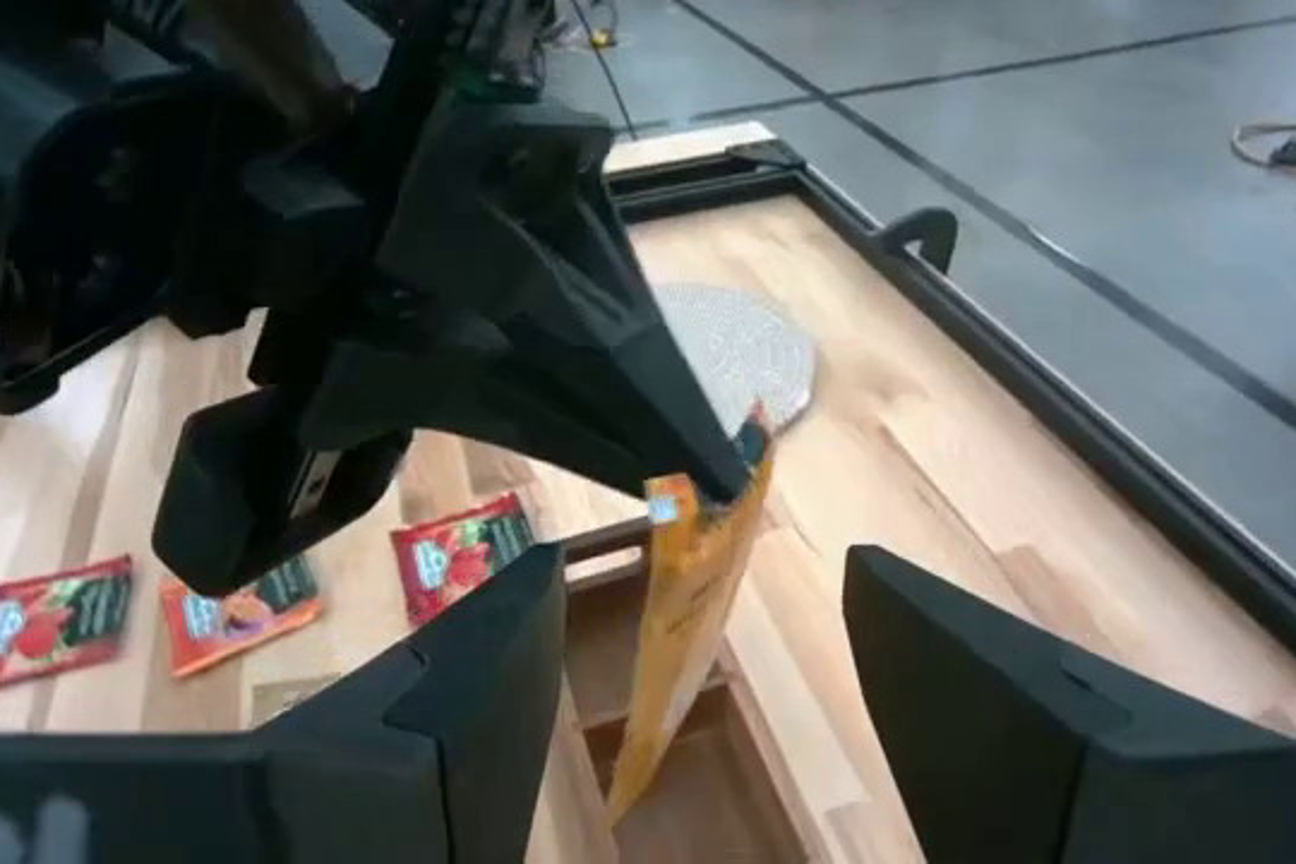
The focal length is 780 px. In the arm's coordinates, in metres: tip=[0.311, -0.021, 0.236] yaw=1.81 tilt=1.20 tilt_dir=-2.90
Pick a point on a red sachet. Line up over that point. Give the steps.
Red sachet: pixel (56, 615)
Where the gripper would land: below the image
Gap right in the image ≈ -0.319 m
Gap up in the image ≈ 0.173 m
Image right, in the arm's axes = (cos(yaw), sin(yaw)) = (cos(1.81), sin(1.81)) = (-0.237, 0.972)
Image up, in the arm's axes = (-sin(yaw), cos(yaw)) = (-0.972, -0.237)
Move = gap right × image right + gap up × image up = -0.319 × (-0.237, 0.972) + 0.173 × (-0.972, -0.237) = (-0.093, -0.351) m
New position = tip + move = (0.311, -0.021) + (-0.093, -0.351) = (0.218, -0.372) m
Length of the move = √((-0.093)² + (-0.351)²) = 0.363 m
Lined up before moving (within 0.02 m)? 0.363 ≥ 0.02, so no
